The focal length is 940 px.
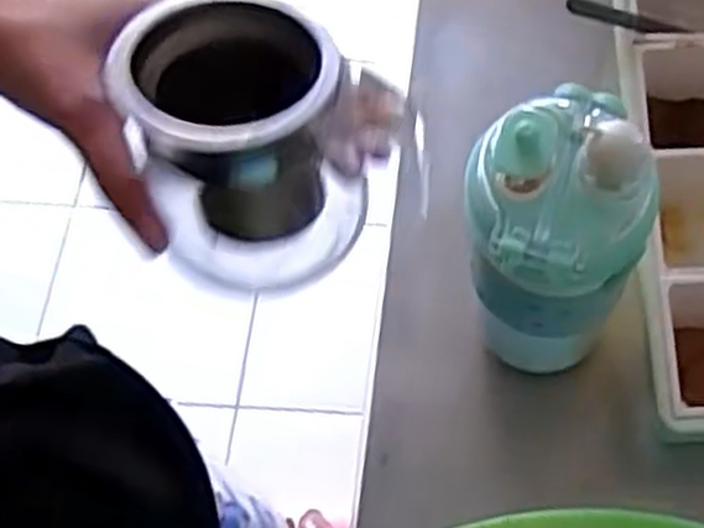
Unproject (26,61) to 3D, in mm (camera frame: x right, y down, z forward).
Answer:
(-112, -73, 368)

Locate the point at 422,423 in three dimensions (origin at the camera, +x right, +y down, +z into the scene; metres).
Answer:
(0.040, 0.086, 0.507)

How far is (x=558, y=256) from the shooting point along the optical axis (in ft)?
1.197

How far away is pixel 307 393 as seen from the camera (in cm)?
134.9

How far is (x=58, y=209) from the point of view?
1.543m

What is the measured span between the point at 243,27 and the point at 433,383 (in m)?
0.233

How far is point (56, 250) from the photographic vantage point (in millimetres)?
1559

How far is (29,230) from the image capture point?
1.548m

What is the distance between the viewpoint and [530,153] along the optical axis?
0.370 metres

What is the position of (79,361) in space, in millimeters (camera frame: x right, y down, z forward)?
(-130, 49, 504)

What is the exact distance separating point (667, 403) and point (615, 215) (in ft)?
0.400

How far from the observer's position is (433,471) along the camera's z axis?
0.504 meters

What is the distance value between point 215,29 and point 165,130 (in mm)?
54

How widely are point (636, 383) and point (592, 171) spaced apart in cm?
18.5

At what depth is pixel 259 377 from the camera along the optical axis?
1.347 meters

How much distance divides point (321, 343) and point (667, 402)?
0.954 metres

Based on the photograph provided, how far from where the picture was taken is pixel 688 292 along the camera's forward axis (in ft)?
1.522
